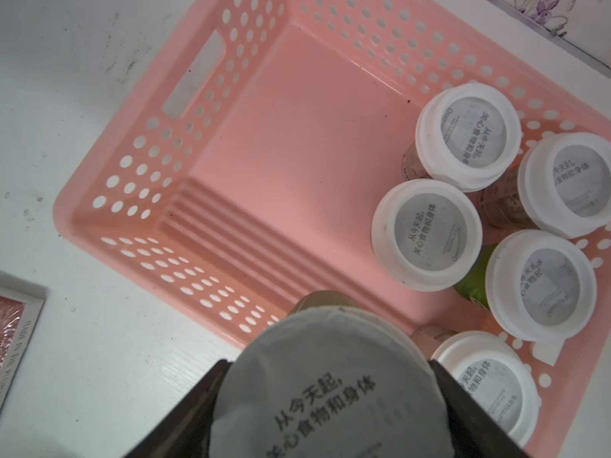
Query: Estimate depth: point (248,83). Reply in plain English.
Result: Point (248,83) has a depth from the camera of 10.0 inches.
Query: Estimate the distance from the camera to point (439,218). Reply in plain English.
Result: Looking through the camera, point (439,218) is about 6.6 inches away.
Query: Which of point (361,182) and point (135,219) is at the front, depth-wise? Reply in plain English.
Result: Between point (361,182) and point (135,219), the lens is nearest to point (135,219).
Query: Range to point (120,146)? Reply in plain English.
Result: The distance between the camera and point (120,146) comes out to 6.8 inches.
